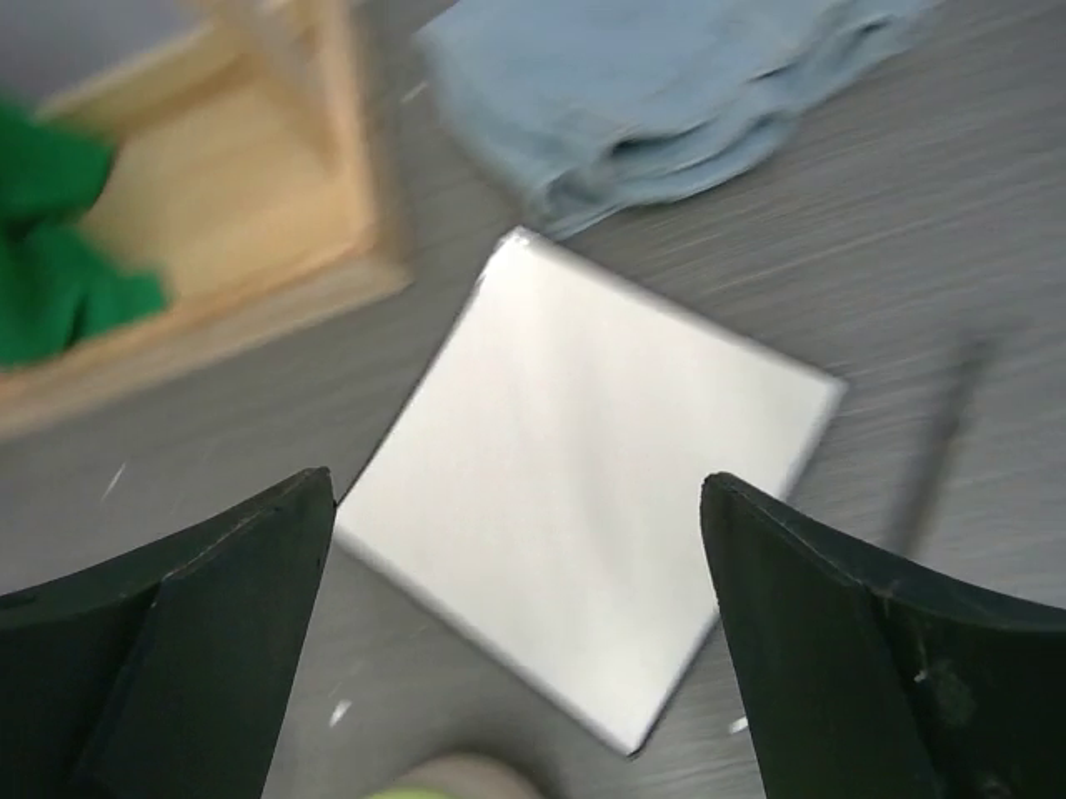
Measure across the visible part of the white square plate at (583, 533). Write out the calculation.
Physical size ≈ 21.7 cm
Edges: (478, 645), (681, 308)
Size in the image = √((681 - 478)² + (645 - 308)²) = 393 px
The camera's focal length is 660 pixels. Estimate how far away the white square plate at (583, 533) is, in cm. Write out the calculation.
Distance from the camera = focal length · physical size / size in the image = 660 · 21.7 / 393 = 36.4 cm
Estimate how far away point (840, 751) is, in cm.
8.5
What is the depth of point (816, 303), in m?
0.361
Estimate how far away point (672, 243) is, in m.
0.392
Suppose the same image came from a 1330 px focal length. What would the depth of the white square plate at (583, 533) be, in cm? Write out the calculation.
Distance from the camera = focal length · physical size / size in the image = 1330 · 21.7 / 393 = 73.4 cm
